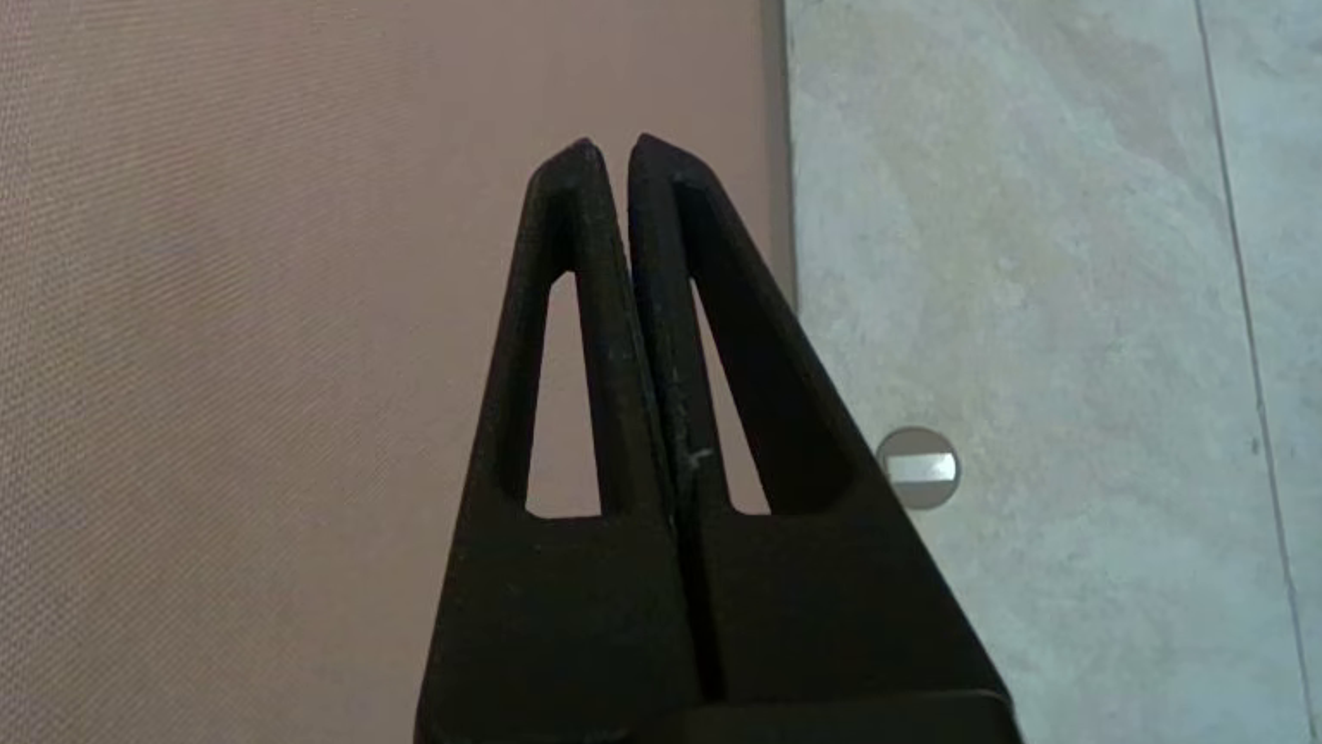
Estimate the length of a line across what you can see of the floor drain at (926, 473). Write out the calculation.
Real span ≈ 5.8 cm
Edge pixels: (901, 429), (942, 502)
Apparent span = √((942 − 901)² + (502 − 429)²) = 84 px
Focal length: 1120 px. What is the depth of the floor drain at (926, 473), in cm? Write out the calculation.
Distance from the camera = focal length × real span / apparent span = 1120 × 5.8 / 84 = 77.3 cm
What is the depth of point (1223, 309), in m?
0.76
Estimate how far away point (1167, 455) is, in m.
0.74
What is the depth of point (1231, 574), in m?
0.71
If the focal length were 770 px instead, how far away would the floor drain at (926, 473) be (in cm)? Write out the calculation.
Distance from the camera = focal length × real span / apparent span = 770 × 5.8 / 84 = 53.2 cm
